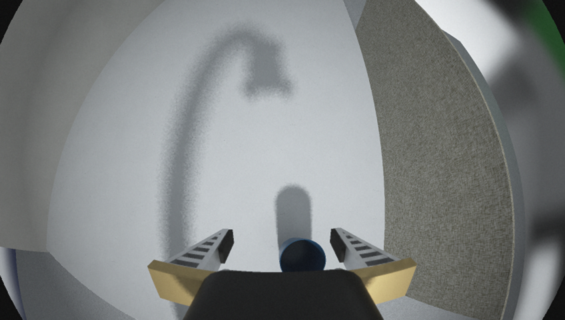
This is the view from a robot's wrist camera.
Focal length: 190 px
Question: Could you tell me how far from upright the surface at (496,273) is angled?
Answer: roughly 0°

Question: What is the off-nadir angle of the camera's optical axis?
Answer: roughly 20°

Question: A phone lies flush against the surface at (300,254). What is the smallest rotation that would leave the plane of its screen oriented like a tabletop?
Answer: roughly 0°

